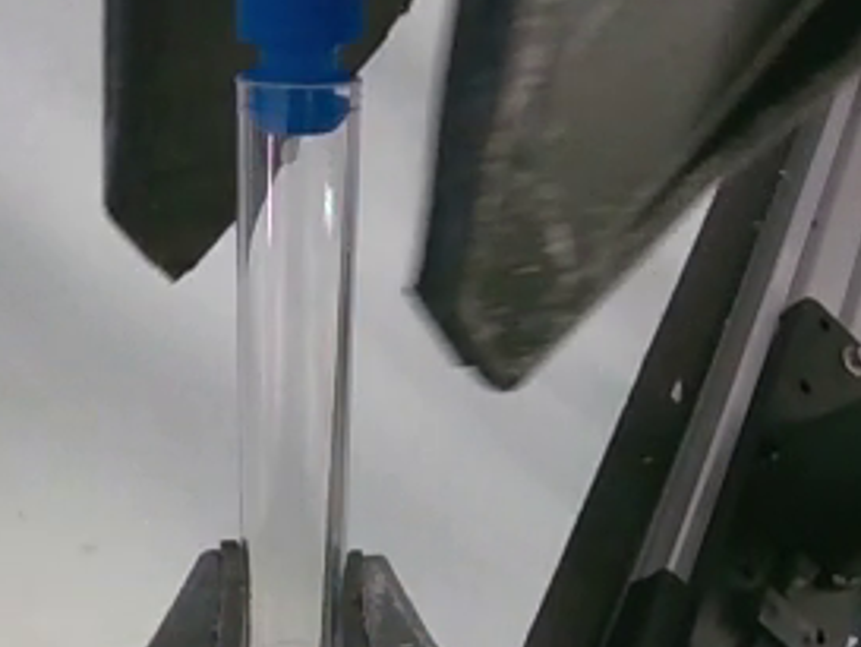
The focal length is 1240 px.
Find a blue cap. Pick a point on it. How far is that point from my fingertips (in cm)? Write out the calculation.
Where the fingertips would meet: at (295, 580), depth ≈ 14.9 cm
Blue cap: at (301, 7), depth ≈ 12.1 cm
Ahead = object depth - fingertip depth = 12.1 - 14.9 = -2.8 cm
Right of the fingertips ≈ 0.1 cm
Down from the fingertips ≈ -6.0 cm
Total distance = √(ahead² + right² + down²) = √((-2.8)² + 0.1² + (-6.0)²) = 6.6 cm
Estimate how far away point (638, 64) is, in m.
0.108
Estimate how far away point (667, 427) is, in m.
0.486
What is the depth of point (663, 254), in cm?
51.6
